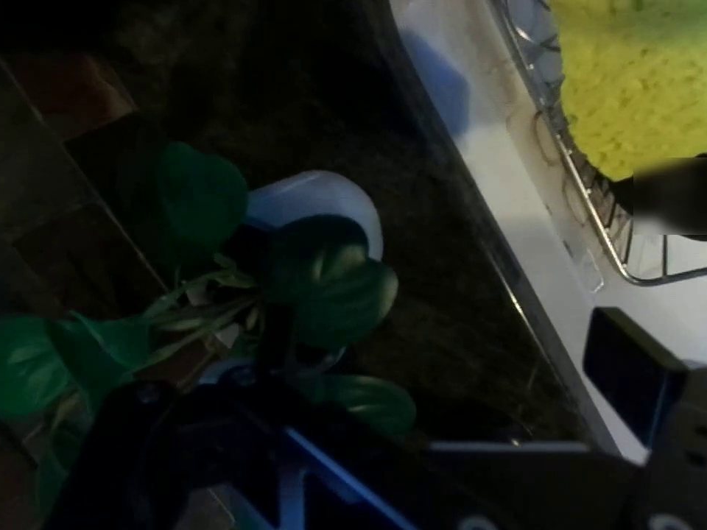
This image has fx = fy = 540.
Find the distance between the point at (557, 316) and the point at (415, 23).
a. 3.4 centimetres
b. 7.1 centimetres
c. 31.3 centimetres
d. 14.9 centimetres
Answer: d
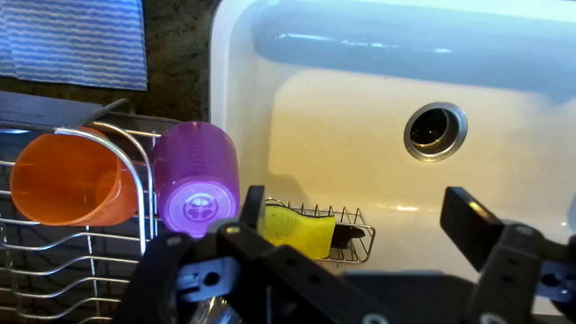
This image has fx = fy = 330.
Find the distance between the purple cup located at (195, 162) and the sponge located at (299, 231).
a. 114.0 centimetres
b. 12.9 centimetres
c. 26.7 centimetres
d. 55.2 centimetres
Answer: c
